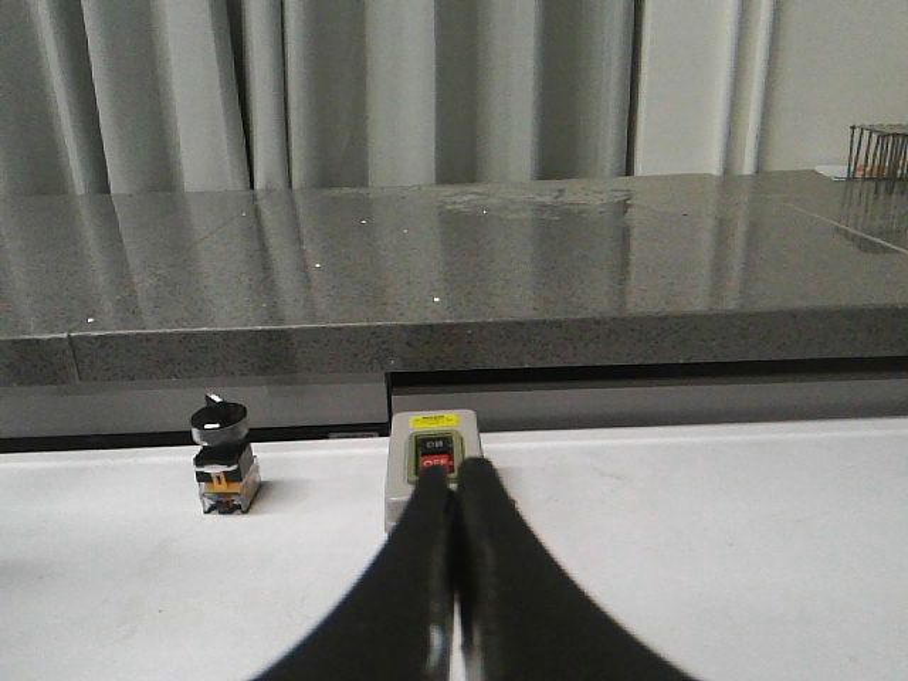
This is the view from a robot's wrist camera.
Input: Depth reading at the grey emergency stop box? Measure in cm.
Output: About 43.7 cm.
